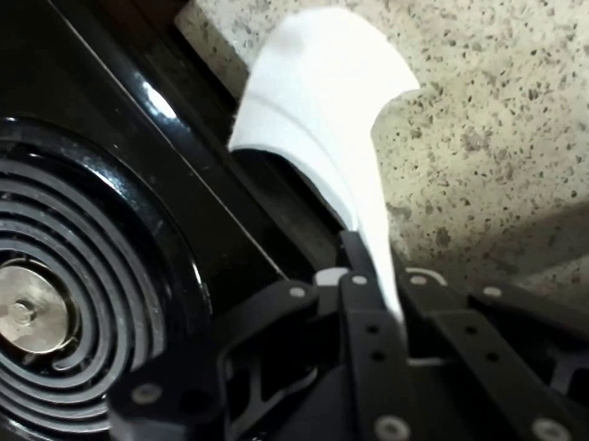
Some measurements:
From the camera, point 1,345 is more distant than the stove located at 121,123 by 59 millimetres.
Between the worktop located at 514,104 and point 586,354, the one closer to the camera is point 586,354.
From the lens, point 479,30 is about 232 millimetres away.
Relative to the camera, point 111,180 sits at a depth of 240 millimetres.
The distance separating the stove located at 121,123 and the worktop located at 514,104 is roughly 205 millimetres.
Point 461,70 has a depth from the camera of 239 millimetres.
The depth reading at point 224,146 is 219 millimetres.
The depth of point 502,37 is 230 millimetres.
